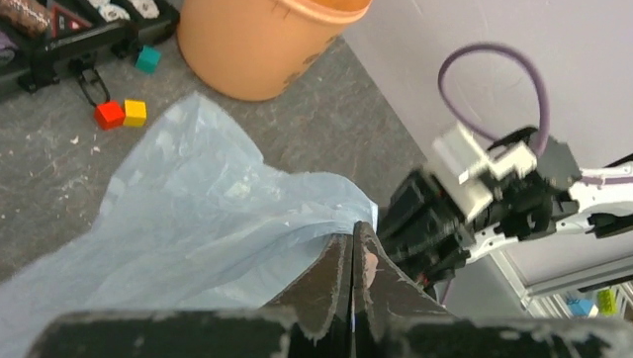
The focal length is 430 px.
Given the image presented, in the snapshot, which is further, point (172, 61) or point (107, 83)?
point (172, 61)

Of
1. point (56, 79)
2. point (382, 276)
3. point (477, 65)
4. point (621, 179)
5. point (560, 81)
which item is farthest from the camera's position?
point (477, 65)

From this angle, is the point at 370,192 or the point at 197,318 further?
the point at 370,192

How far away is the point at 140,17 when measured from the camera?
2.058 ft

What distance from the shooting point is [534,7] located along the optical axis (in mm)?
716

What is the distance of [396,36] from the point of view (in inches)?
35.97

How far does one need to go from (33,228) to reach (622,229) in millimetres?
738

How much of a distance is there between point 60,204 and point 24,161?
0.06 metres

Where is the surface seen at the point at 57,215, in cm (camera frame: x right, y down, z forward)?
(-29.1, 4.1, 51.4)

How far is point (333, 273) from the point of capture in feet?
0.31

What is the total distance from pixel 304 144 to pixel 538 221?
43.6 cm

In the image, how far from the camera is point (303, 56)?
2.063ft

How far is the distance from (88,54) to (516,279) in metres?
0.90

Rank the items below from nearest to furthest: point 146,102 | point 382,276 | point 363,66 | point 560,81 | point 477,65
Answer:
point 382,276, point 146,102, point 560,81, point 477,65, point 363,66

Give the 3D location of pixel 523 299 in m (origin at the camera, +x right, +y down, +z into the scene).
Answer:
(0.458, 0.266, 0.905)

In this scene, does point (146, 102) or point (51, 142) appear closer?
point (51, 142)

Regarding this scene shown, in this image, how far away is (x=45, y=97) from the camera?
56.2 cm

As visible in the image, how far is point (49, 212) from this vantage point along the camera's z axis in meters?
0.51

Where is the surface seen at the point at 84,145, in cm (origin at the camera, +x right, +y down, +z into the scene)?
(-28.8, -4.2, 56.2)

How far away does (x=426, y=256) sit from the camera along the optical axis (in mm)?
352

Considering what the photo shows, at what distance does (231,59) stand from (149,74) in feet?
0.41

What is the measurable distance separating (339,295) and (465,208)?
26.0 cm

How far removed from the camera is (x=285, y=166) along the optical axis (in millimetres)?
716
